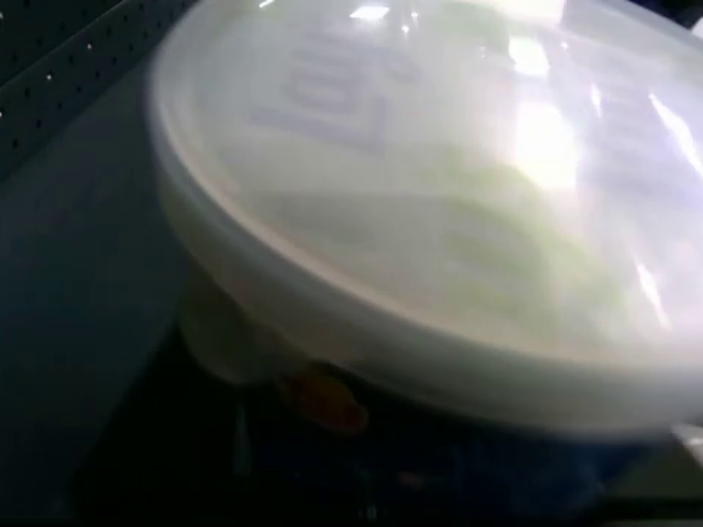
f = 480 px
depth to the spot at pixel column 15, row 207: 0.301 m
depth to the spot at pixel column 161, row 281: 0.276 m
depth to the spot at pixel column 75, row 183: 0.323 m
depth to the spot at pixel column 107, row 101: 0.394 m
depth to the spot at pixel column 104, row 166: 0.339 m
